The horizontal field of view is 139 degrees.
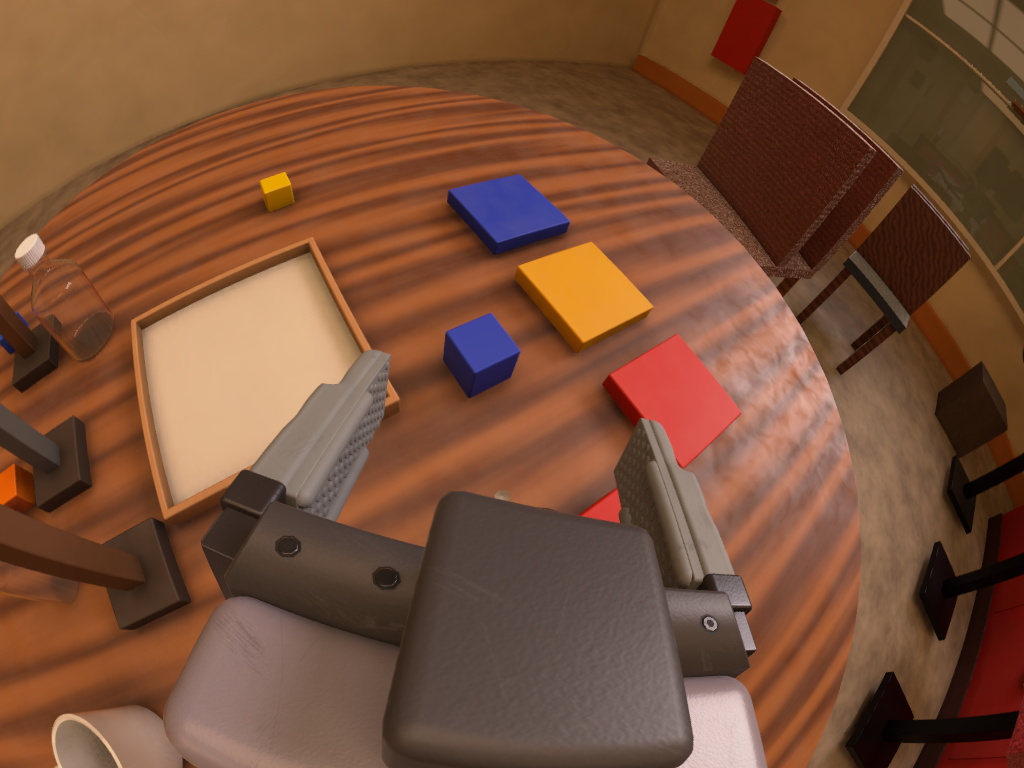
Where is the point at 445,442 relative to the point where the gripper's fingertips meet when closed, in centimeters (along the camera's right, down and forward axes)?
(-5.1, 3.3, 16.4)

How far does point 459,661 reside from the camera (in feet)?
0.11

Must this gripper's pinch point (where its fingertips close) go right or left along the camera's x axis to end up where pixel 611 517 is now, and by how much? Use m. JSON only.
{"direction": "right", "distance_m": 0.069}

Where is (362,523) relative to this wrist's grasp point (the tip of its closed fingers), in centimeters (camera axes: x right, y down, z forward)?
(-10.6, 8.8, 12.0)

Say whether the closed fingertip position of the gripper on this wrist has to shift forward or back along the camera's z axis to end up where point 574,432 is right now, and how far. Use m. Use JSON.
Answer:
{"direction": "forward", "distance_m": 0.191}

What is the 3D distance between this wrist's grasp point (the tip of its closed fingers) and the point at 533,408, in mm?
195

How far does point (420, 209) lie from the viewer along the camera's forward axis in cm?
45.2

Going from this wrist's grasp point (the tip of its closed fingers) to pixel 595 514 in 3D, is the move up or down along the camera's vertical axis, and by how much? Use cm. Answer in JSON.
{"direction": "down", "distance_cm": 7.6}

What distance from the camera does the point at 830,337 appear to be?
180.7 centimetres

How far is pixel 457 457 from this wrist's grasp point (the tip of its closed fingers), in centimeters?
17.1

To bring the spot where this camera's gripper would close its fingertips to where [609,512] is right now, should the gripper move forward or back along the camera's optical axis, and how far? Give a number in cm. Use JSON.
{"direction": "forward", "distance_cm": 11.7}

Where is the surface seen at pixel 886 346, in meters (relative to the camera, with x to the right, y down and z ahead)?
(2.434, -0.244, 1.966)

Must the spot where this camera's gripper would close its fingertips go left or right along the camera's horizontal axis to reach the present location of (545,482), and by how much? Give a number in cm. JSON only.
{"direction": "right", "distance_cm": 2.7}

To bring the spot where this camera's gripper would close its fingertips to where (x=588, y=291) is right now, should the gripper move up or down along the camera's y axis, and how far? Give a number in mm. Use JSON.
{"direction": "up", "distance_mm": 103}

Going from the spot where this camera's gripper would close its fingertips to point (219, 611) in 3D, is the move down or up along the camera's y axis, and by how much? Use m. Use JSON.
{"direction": "down", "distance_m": 0.022}

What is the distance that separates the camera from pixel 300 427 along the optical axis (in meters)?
0.10

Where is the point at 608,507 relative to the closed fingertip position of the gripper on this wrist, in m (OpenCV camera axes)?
(0.067, 0.073, 0.119)

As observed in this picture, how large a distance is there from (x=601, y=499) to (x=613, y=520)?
17mm

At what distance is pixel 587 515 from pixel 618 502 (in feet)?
0.08
